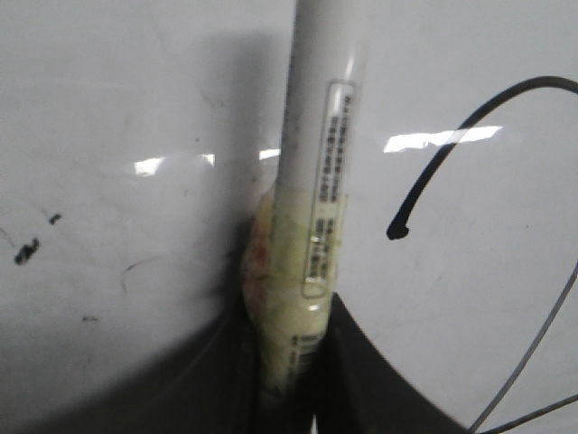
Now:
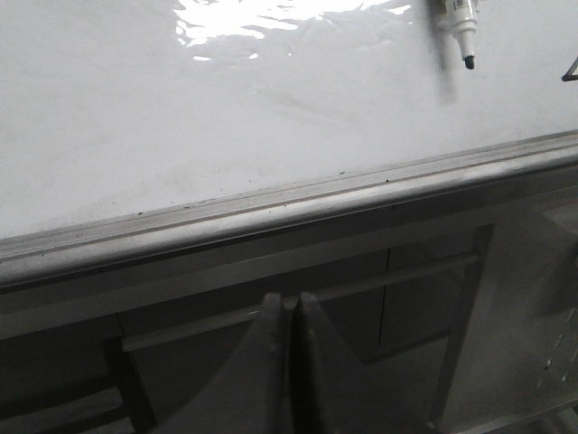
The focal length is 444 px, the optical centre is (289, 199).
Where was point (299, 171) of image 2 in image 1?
out of view
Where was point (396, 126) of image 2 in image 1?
out of view
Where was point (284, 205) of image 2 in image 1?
out of view
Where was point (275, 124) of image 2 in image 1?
out of view
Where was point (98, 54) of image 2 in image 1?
out of view
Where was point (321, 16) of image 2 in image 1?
out of view
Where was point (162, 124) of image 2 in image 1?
out of view
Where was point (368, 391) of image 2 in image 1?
on the gripper
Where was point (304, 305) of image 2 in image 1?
on the gripper
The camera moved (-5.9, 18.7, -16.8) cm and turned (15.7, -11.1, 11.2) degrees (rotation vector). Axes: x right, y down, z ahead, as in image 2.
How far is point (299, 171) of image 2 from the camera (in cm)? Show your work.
In image 1: out of view, so can't triangulate
Depth ~ 24.5 cm
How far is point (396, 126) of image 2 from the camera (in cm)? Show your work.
In image 1: out of view, so can't triangulate
Depth ~ 25.9 cm
